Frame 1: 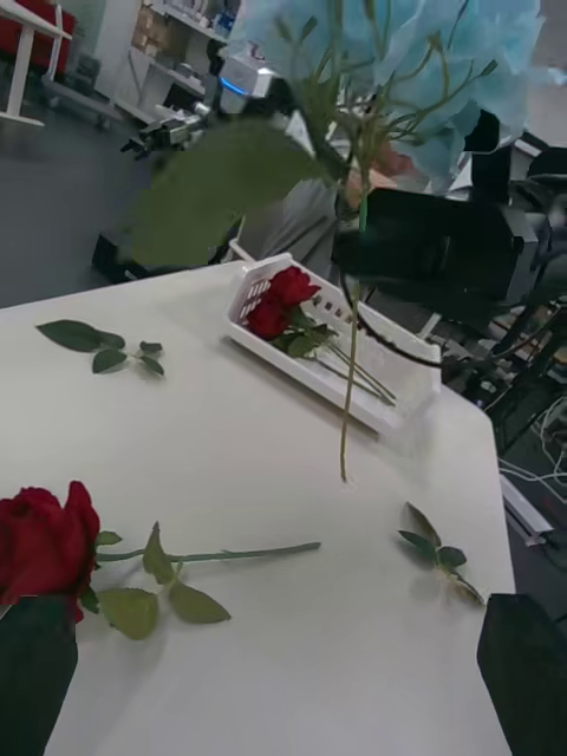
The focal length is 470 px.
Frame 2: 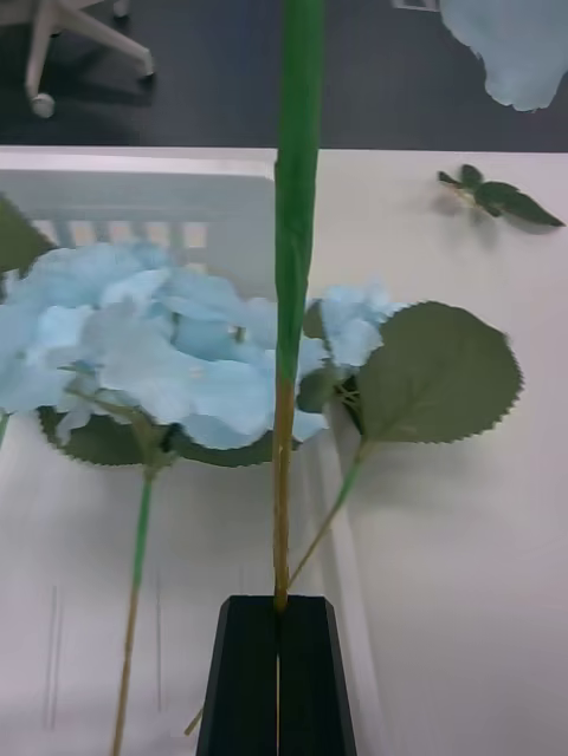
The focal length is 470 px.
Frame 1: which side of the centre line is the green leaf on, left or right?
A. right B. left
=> B.
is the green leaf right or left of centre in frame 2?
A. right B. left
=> A.
